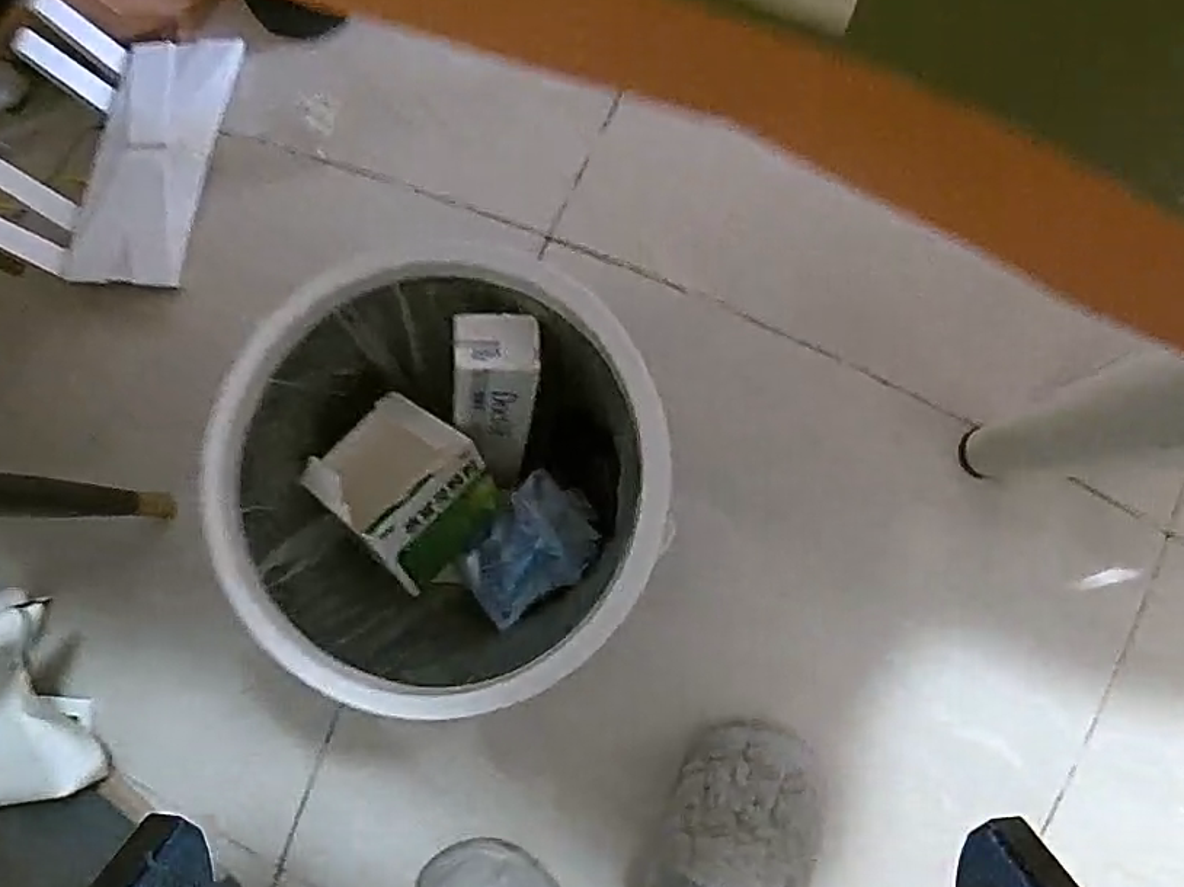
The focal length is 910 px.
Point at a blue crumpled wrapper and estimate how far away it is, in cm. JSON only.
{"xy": [537, 546], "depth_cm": 57.8}
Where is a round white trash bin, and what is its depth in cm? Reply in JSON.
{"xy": [239, 582], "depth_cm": 46.2}
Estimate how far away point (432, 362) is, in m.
0.556
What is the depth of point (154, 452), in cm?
74.5
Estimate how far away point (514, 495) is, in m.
0.579
